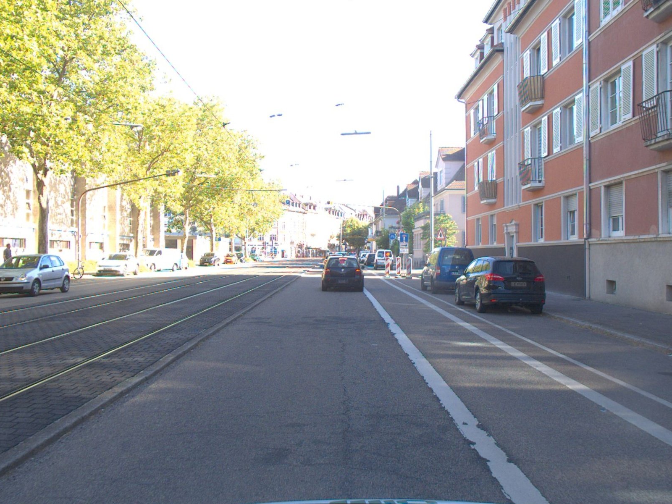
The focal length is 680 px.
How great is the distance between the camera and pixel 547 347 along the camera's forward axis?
38.1ft

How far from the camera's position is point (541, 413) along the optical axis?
6.66 m

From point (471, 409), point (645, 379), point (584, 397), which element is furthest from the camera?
point (645, 379)

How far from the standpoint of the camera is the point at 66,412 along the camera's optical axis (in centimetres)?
608

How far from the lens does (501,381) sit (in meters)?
8.38

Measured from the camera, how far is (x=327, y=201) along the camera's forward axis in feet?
199

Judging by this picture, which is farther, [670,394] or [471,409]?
[670,394]

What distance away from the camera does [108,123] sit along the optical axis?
142 feet

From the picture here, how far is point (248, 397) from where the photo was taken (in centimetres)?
721

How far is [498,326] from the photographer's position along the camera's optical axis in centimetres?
1499

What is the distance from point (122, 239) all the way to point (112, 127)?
79.8 ft

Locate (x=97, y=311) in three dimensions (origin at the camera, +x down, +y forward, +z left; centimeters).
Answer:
(137, 1642, 573)

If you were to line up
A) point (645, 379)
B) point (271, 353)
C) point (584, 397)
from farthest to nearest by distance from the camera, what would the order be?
1. point (271, 353)
2. point (645, 379)
3. point (584, 397)

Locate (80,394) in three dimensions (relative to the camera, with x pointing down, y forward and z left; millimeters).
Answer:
(1365, 6888, 2579)

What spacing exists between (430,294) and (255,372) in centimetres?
1846

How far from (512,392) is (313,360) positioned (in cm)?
303

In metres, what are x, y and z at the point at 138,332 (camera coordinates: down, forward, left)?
(1.36, 12.11, 3.50)

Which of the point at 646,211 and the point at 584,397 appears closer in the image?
the point at 584,397

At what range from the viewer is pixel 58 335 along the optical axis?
38.1 feet

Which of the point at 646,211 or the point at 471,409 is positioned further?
the point at 646,211

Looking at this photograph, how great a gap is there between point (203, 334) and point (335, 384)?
15.7 ft

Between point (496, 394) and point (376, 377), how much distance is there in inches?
63.3

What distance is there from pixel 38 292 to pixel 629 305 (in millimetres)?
19413
